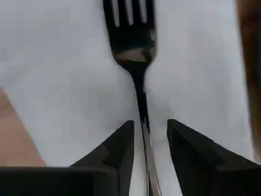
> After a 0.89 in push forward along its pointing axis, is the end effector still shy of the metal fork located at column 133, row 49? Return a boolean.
False
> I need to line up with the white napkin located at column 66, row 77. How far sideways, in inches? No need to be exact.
2 in left
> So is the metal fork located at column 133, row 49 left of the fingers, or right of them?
Left
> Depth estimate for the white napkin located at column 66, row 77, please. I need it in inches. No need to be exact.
Approximately 4 in
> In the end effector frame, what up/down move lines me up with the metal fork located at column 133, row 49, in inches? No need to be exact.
2 in up
